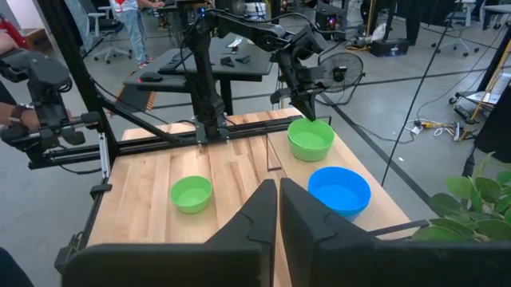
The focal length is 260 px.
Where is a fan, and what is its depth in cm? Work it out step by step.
Pixel: (343, 64)
Edge pixels: (339, 52), (346, 88)
Size in pixels = √((346 - 339)² + (88 - 52)²) = 37 px
Physical size ≈ 40.8 cm
Distance from the camera = focal length · physical size / size in pixels = 260 · 40.8 / 37 = 286.7 cm
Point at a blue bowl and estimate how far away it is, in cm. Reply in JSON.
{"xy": [339, 187], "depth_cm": 55.7}
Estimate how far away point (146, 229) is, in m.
0.674
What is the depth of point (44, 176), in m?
2.123
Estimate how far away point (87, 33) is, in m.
4.083
